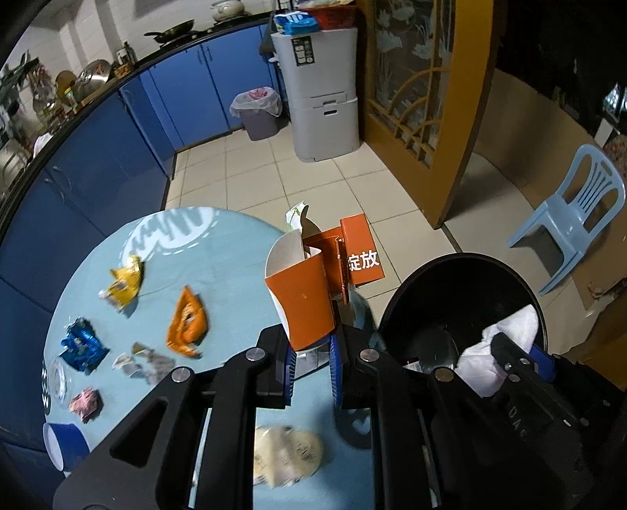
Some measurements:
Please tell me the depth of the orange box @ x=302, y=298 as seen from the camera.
8.5 centimetres

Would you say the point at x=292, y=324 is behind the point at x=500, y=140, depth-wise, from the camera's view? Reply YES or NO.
NO

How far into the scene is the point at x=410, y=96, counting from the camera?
72.8 centimetres

